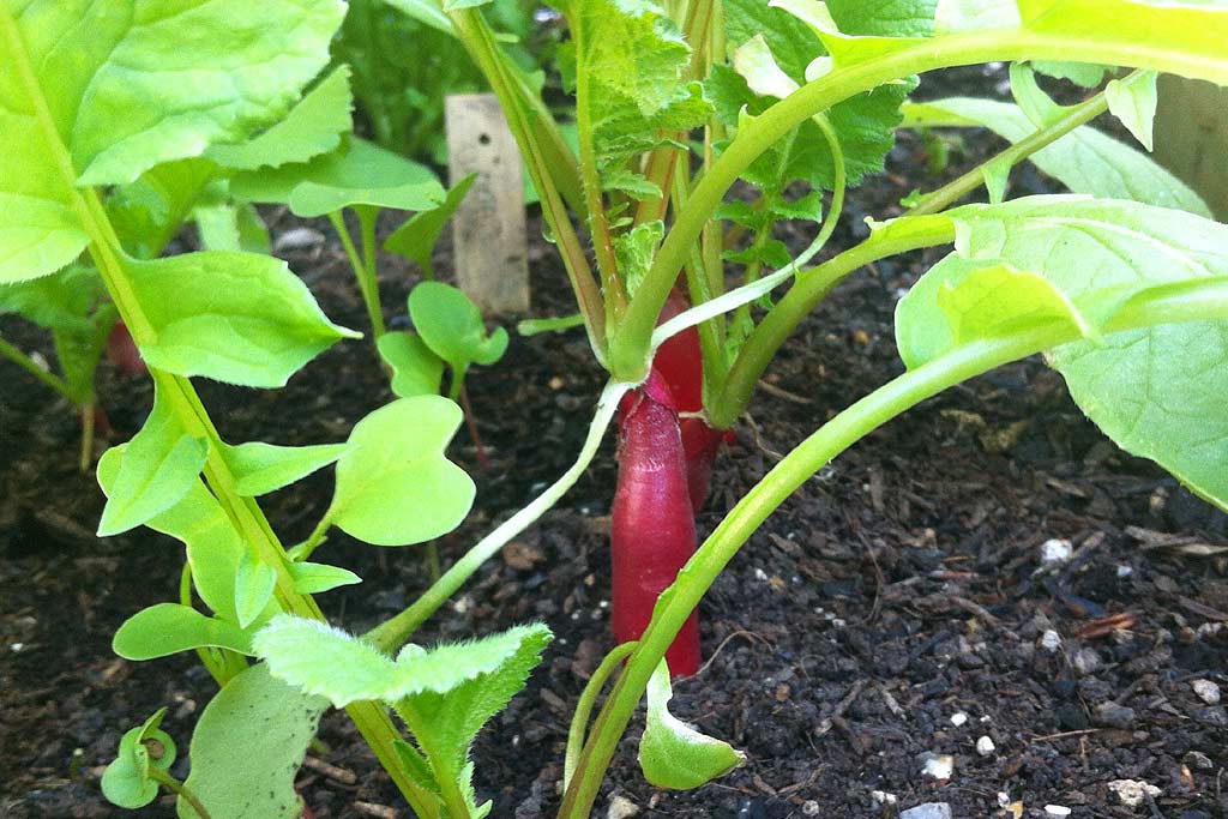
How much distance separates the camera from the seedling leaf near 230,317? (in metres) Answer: It's 0.291 metres away.
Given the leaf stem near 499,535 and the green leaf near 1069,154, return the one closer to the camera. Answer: The leaf stem is nearer the lens.
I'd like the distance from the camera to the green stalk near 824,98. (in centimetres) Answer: I'd estimate 30.3 centimetres.
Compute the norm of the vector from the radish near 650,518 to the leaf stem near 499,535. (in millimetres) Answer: That's roughly 33 millimetres.
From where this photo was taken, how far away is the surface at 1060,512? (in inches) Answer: About 15.8 inches.
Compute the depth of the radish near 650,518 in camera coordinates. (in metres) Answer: Estimated at 0.355 metres.
